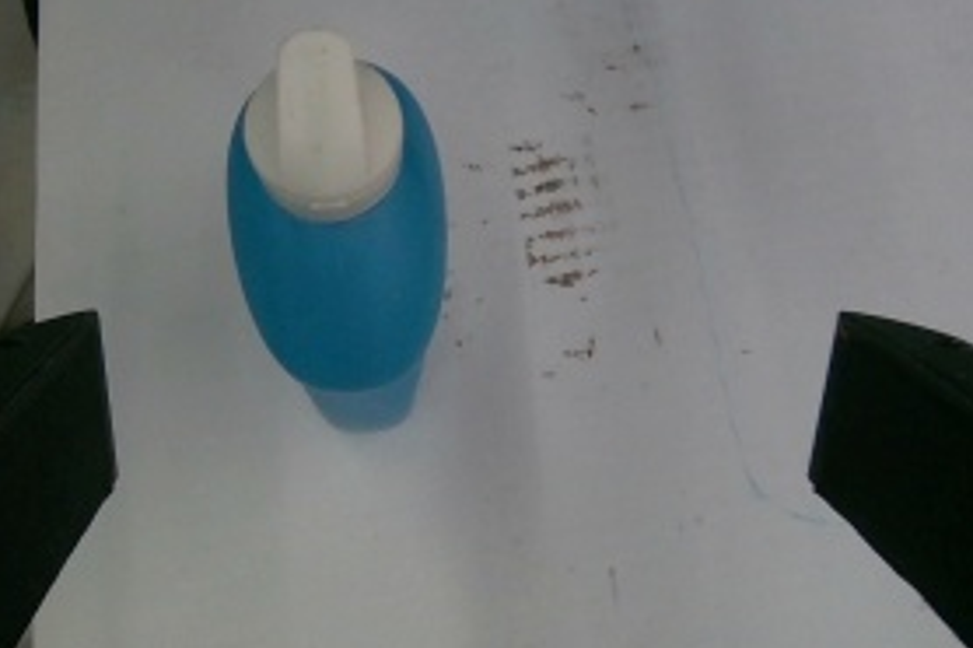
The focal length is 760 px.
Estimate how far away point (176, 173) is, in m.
0.36
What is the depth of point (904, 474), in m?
0.08
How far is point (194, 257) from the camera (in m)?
0.35
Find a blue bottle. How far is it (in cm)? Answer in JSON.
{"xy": [334, 155], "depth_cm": 15.0}
